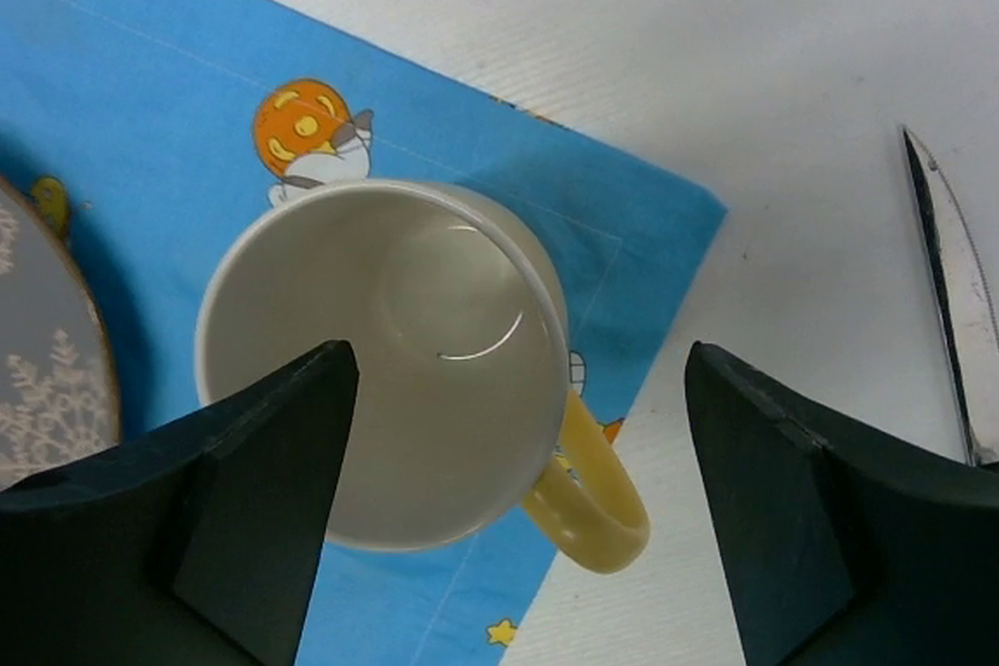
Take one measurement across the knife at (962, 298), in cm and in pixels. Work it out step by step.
Actual size ~ 1.7 cm
Endpoints: (937, 304), (988, 294)
Size in the image = sqrt((988 - 937)**2 + (304 - 294)**2) = 52 px
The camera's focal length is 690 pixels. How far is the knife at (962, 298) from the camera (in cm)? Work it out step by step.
Distance from the camera = focal length * actual size / size in the image = 690 * 1.7 / 52 = 22.6 cm
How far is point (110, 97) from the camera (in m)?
0.240
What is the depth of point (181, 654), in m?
0.077
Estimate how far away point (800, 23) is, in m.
0.219
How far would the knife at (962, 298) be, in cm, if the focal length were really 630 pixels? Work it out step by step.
Distance from the camera = focal length * actual size / size in the image = 630 * 1.7 / 52 = 20.6 cm
